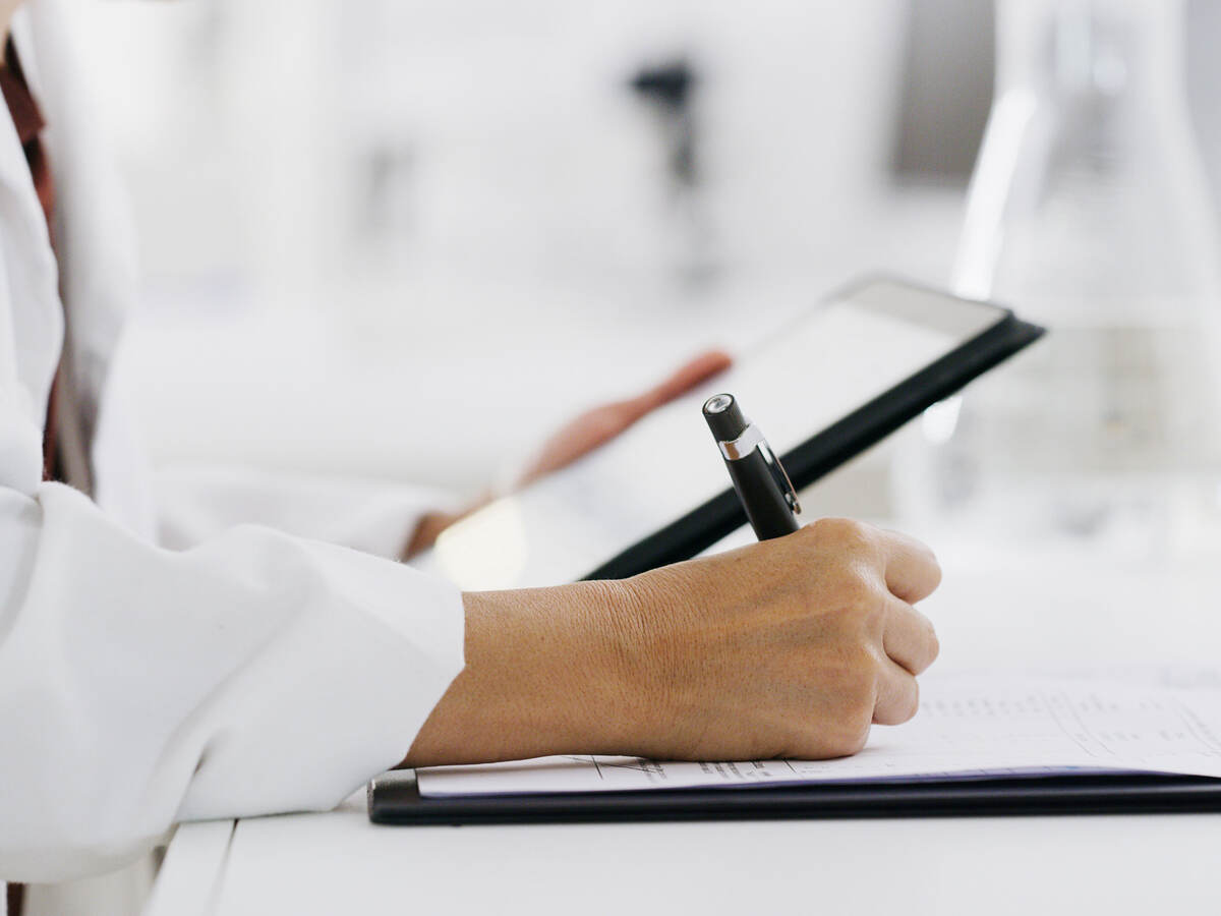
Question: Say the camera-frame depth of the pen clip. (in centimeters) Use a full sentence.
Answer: The pen clip is at a depth of 51.2 cm.

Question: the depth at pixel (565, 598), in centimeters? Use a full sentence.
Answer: The distance between the lens and pixel (565, 598) is 48.9 cm.

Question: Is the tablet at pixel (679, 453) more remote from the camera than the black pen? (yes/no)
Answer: yes

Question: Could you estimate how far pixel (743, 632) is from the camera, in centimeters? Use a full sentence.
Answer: From the viewpoint of this photo, pixel (743, 632) is 48.5 cm away.

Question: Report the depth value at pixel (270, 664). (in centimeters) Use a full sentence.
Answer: In camera coordinates, pixel (270, 664) has a depth of 45.2 cm.

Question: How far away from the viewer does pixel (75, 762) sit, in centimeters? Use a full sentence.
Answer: The depth of pixel (75, 762) is 44.0 cm.

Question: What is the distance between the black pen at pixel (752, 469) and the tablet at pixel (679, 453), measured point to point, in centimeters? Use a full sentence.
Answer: Going straight from the black pen at pixel (752, 469) to the tablet at pixel (679, 453) covers 13.9 cm.

